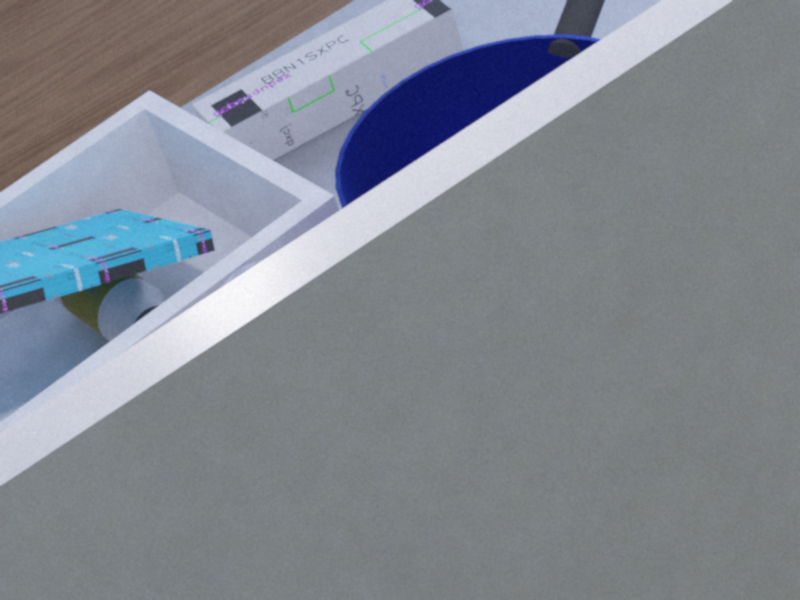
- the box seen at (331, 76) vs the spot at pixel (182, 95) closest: The box seen at (331, 76).
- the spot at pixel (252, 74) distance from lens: 141 cm.
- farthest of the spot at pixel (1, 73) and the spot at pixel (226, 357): The spot at pixel (1, 73).
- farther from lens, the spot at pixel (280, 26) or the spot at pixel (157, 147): The spot at pixel (280, 26).
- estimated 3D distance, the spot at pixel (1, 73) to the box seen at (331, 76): 184 cm.
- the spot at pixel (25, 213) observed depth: 132 cm.
